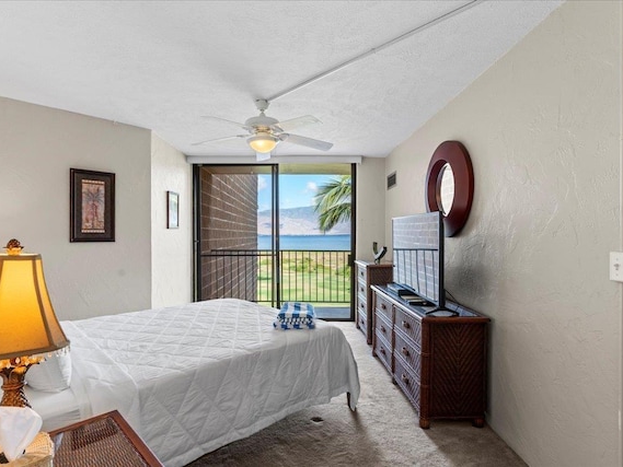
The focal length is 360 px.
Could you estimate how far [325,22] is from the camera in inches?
74.0

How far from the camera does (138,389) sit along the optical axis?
1641 millimetres

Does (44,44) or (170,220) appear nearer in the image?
(44,44)

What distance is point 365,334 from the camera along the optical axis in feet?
14.5

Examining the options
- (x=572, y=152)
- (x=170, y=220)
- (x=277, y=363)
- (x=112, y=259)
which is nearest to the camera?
(x=572, y=152)

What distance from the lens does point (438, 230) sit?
2.49m

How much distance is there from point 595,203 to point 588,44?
0.71 metres

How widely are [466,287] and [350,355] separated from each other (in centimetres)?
100

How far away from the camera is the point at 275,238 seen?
530 centimetres

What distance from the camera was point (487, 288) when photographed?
97.0 inches

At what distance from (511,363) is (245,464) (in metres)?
1.66

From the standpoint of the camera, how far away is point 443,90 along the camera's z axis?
2.78 m

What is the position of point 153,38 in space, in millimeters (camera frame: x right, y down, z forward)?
(-896, -1106, 2013)

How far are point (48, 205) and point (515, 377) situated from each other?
388cm

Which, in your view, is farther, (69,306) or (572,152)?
(69,306)

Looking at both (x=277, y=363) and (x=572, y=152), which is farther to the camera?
(x=277, y=363)

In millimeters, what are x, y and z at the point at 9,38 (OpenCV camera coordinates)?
(-1733, -1117, 1999)

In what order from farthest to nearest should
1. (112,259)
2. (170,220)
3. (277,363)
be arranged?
1. (170,220)
2. (112,259)
3. (277,363)

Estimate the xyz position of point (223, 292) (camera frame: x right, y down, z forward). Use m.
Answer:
(-1.42, 0.95, 5.77)

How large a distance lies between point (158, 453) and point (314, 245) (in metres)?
4.31

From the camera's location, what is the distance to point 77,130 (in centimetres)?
333

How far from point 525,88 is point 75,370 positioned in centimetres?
281

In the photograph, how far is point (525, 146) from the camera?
2094mm
